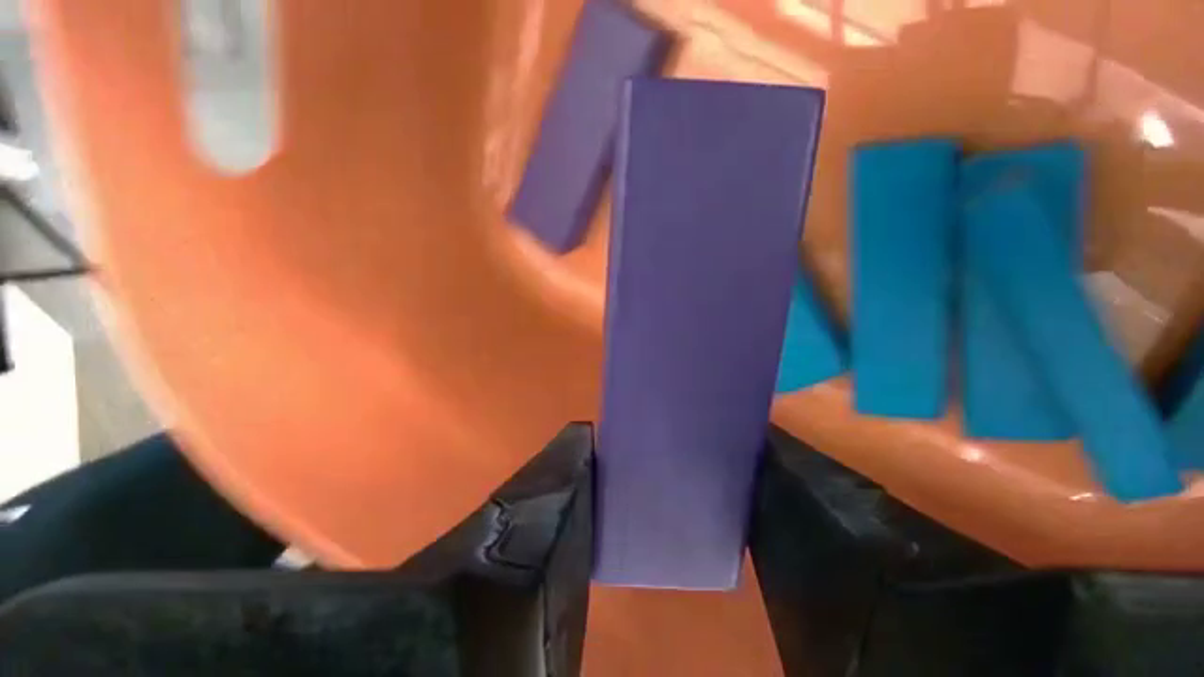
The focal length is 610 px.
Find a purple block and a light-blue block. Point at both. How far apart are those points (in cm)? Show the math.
Purple block: at (717, 138), depth ~ 7.3 cm
Light-blue block: at (905, 170), depth ~ 15.1 cm
Gap in the image plane ~ 6.3 cm
Depth gap = 15.1 - 7.3 = 7.8 cm
Total distance = sqrt(gap in the image plane**2 + depth gap**2) = sqrt(6.3**2 + 7.8**2) = 10.0 cm
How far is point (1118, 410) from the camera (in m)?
0.14
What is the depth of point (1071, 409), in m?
0.15
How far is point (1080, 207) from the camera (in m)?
0.14
